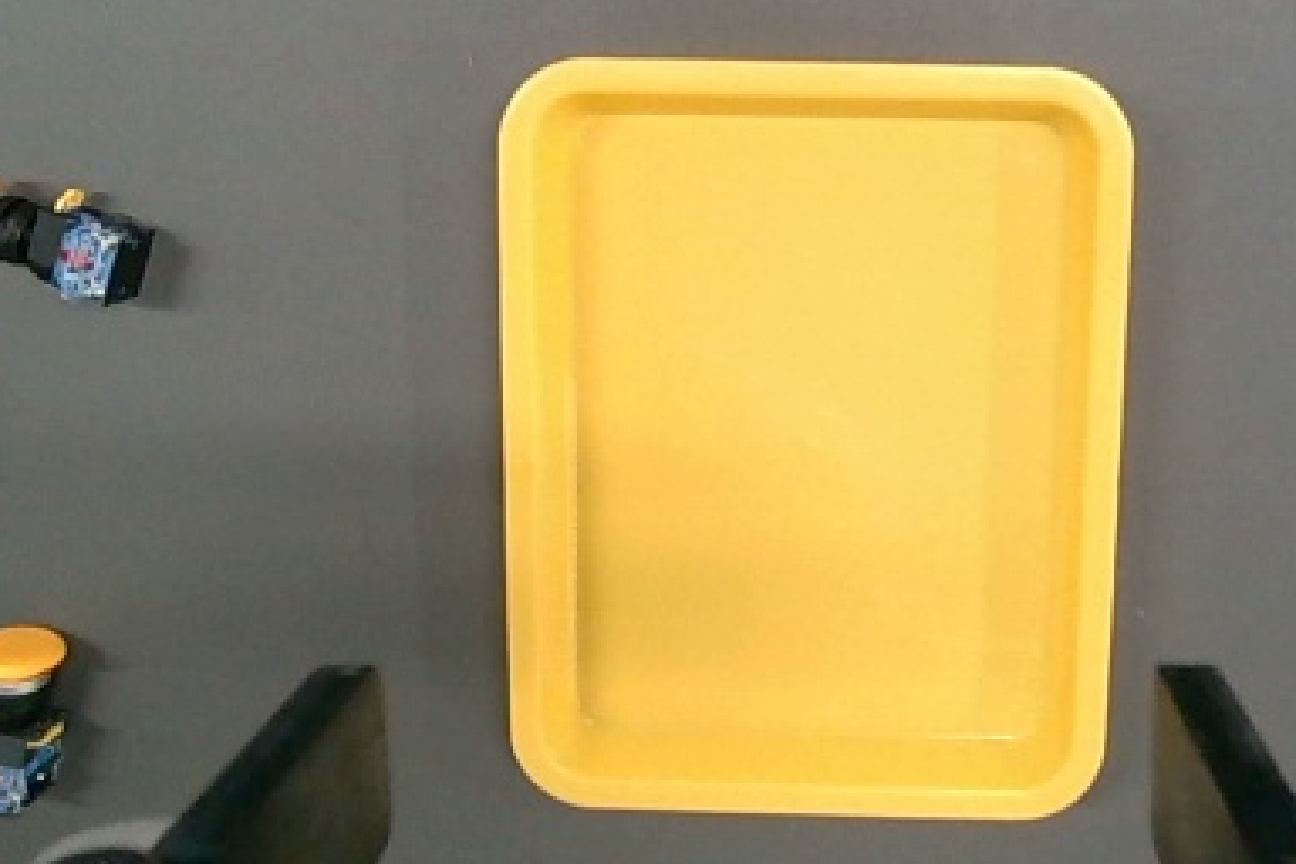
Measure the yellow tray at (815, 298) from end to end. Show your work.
Physical span: about 33.5 cm
Edge pixels: (798, 810), (819, 64)
Span in the image = sqrt((819 - 798)^2 + (810 - 64)^2) = 746 px
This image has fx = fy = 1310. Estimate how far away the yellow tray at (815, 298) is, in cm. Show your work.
Depth = focal length * physical span / span in the image = 1310 * 33.5 / 746 = 58.8 cm
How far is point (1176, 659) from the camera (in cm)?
60.0
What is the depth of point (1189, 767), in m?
0.131
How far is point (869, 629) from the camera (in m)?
0.600
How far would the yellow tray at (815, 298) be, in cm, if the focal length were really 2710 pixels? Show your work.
Depth = focal length * physical span / span in the image = 2710 * 33.5 / 746 = 121.7 cm
